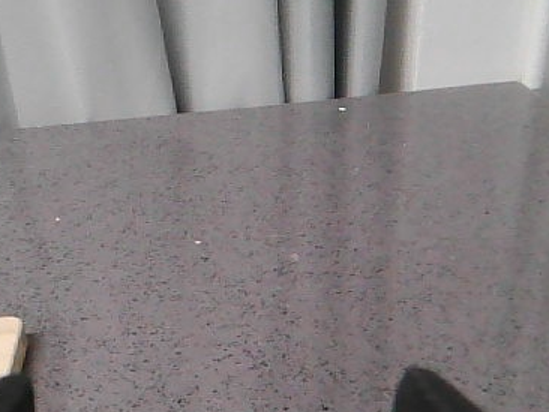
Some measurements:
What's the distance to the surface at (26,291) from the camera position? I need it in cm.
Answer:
48.0cm
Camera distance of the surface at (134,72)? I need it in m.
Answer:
0.715m
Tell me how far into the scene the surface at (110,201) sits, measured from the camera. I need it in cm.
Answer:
58.4cm
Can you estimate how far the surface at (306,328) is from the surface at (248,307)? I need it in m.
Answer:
0.041m
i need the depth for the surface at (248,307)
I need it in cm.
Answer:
46.0cm
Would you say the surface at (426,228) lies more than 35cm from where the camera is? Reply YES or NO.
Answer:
YES
